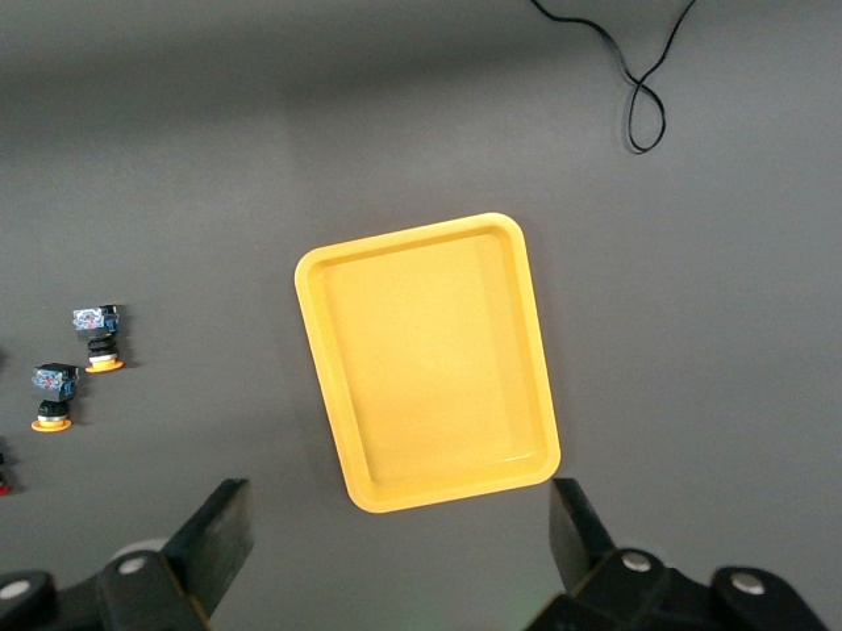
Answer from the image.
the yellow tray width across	26.5 cm
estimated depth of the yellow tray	62.4 cm
